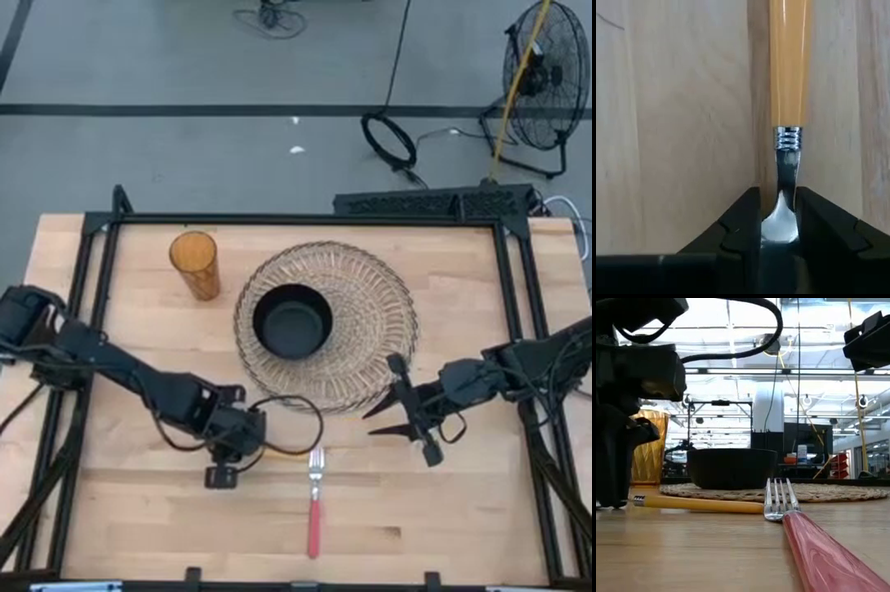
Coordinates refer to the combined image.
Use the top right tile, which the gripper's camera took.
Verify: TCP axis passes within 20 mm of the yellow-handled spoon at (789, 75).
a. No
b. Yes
a
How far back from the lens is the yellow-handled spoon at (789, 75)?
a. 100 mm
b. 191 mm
a
